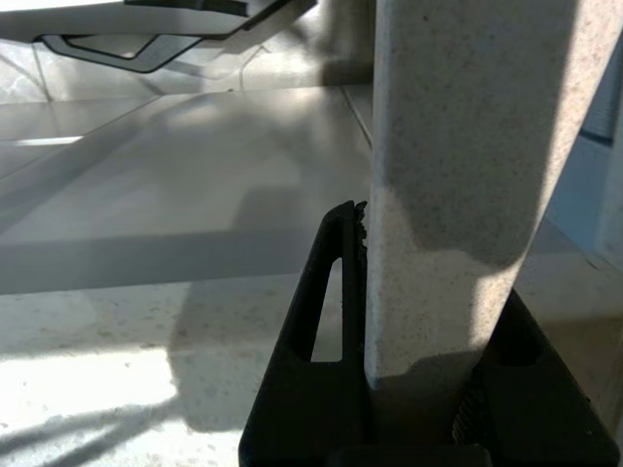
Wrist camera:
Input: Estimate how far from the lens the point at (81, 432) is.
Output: About 0.151 metres
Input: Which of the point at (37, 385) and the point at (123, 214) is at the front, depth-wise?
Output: The point at (37, 385)
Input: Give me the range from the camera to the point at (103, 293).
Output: About 0.170 metres
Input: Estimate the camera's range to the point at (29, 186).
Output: About 0.397 metres
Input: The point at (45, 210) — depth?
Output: About 0.337 metres
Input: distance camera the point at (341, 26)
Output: About 0.836 metres
